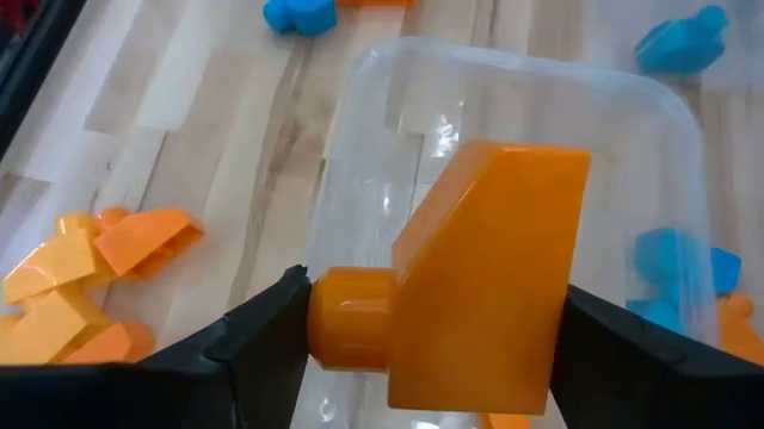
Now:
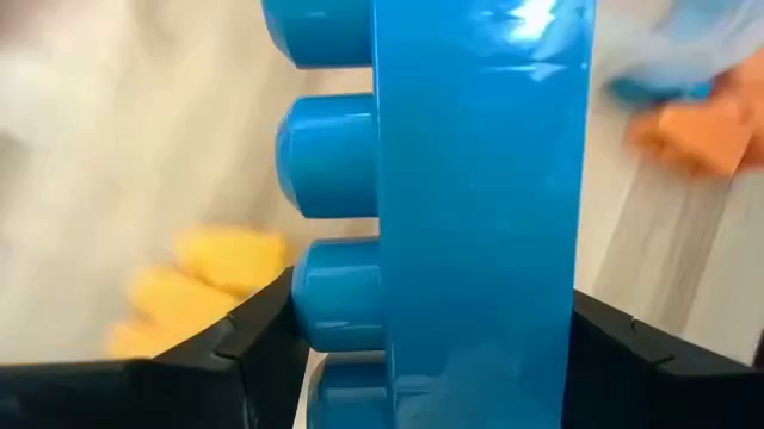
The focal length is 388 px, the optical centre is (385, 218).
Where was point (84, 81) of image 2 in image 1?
out of view
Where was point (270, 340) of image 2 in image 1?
on the gripper
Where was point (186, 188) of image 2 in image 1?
out of view
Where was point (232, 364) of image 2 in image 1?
on the gripper
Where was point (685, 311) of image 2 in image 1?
out of view
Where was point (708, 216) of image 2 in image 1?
out of view
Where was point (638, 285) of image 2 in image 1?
out of view
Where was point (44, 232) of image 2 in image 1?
out of view
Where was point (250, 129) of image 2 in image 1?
out of view
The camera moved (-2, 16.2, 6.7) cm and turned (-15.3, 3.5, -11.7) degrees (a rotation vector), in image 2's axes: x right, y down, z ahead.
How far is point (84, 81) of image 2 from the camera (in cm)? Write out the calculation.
Match in image 1: out of view, so can't triangulate
Depth ≈ 23.0 cm
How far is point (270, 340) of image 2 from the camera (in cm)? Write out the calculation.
Match in image 1: it moves with the camera, so can't triangulate
Depth ≈ 7.0 cm
